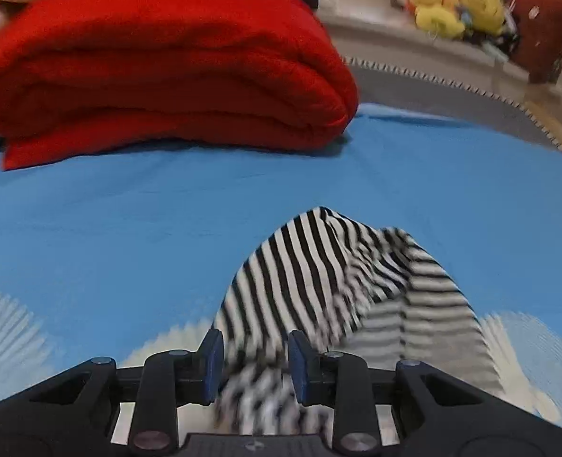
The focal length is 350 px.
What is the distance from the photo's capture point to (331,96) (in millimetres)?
478

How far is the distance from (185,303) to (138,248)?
0.09 metres

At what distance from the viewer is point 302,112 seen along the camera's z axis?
486 millimetres

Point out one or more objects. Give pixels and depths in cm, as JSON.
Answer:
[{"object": "folded red blanket", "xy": [163, 65], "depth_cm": 39.2}]

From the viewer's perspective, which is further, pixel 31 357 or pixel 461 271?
pixel 461 271

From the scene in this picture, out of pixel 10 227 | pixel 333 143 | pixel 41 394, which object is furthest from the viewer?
pixel 333 143

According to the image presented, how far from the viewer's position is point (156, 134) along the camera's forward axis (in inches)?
19.33

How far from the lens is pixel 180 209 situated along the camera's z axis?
430 mm

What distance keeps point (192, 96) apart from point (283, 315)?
315 mm

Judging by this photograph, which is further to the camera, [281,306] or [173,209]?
[173,209]

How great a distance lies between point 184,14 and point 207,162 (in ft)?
0.72

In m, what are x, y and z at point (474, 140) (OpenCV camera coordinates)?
(0.442, -0.206, 0.700)

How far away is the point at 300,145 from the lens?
0.54m

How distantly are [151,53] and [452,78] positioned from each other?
3.184 ft

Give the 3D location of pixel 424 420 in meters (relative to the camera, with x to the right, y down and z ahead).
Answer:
(0.031, 0.040, 0.062)

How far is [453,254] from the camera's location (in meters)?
0.43

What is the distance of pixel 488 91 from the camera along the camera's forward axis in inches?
39.33

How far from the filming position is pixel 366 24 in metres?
0.86
